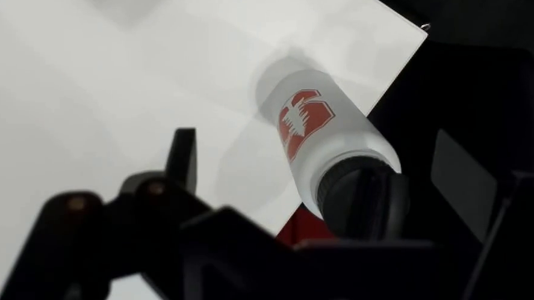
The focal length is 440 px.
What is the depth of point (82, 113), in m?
0.563
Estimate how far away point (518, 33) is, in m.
1.295
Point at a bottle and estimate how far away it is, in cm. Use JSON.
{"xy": [338, 152], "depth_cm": 36.5}
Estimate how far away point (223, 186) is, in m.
0.603
